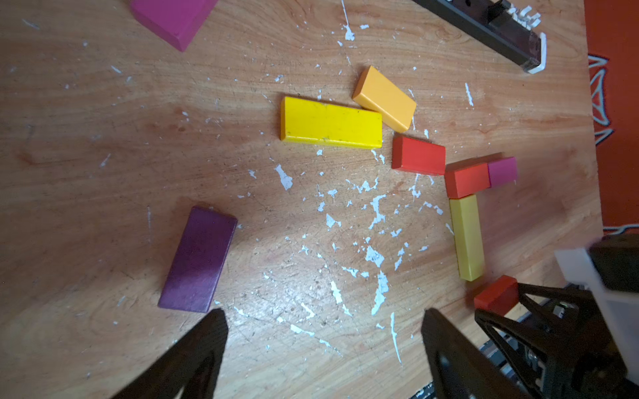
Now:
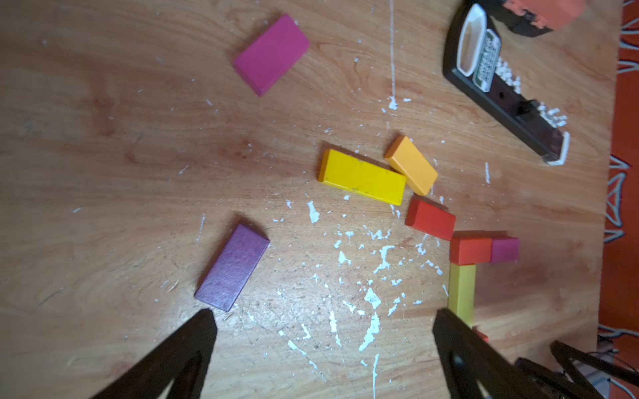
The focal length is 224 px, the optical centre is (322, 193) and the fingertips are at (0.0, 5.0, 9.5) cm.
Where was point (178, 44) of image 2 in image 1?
[50, 1]
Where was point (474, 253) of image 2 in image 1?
[471, 183]
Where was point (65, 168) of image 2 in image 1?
out of view
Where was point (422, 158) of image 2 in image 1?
[396, 89]
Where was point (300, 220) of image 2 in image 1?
[271, 190]
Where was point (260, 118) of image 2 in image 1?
[190, 78]
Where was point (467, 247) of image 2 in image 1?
[463, 178]
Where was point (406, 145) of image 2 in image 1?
[374, 78]
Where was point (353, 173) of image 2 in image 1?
[319, 121]
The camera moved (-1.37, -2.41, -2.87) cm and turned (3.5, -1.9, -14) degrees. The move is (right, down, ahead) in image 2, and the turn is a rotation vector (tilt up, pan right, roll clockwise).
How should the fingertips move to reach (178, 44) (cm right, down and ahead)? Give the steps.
Same point in image 1: (50, 1)
Lens distortion: small
Without the rotation = (50, 1) rotated by (-3.5, 1.9, 14) degrees = (129, -23)
Parallax in y = -23 − 44 = -67 px
Pixels from centre = -23 − 193 = -216 px
Depth = (focal length × move down − pixels from centre × move ahead) ÷ parallax = (224 × (-2.41) − (-216) × (-2.87)) ÷ (-67) = (-539.84 − 619.92) ÷ (-67) = -1159.76 ÷ (-67) = 17.3 cm
Right of the camera ≈ -11.2 cm
Down from the camera ≈ -10.8 cm
Offset = (right, down, depth) − fingertips = (-11.2, -10.8, 17.3) − (0.0, 5.0, 9.5) = (-11.2, -15.8, 7.8) cm
Is that point where the fingertips would close? no
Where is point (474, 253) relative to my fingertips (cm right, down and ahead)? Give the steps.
Same point in image 1: (471, 183)
Lens distortion: small, but non-square pixels can throw off triangulation
Estimated depth ≈ 27.6 cm
Right of the camera ≈ 18.6 cm
Down from the camera ≈ 7.0 cm
Offset = (right, down, depth) − fingertips = (18.6, 7.0, 27.6) − (0.0, 5.0, 9.5) = (18.6, 2.0, 18.1) cm
Is that point where the fingertips would close? no
